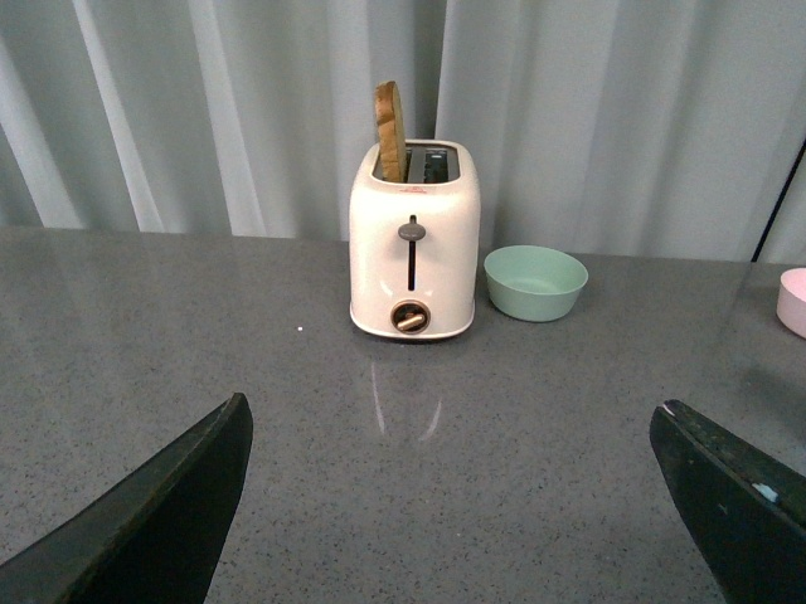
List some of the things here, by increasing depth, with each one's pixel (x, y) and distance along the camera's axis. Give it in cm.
- cream toaster: [413, 243], 45.9 cm
- bread slice: [388, 111], 49.0 cm
- pink cup: [791, 303], 56.5 cm
- green bowl: [525, 282], 65.1 cm

